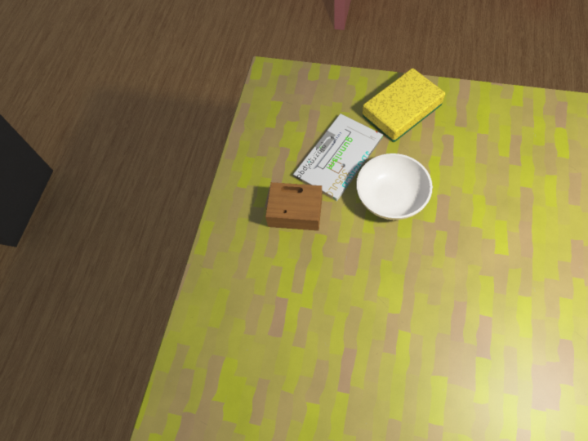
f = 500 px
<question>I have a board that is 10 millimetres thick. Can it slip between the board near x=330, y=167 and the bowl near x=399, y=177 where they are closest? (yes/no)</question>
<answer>Yes</answer>
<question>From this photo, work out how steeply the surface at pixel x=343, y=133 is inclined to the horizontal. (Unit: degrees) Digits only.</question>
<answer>0</answer>
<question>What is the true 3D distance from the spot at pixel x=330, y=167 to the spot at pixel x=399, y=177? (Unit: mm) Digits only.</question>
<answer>108</answer>
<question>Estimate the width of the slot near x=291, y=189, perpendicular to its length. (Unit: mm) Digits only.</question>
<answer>10</answer>
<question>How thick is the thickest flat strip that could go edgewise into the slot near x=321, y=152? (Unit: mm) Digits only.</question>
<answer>17</answer>
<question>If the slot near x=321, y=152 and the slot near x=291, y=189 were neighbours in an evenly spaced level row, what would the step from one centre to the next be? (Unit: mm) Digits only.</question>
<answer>93</answer>
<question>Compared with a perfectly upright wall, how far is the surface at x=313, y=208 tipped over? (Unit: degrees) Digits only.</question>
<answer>90</answer>
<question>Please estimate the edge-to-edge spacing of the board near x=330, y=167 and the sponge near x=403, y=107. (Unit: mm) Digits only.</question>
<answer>5</answer>
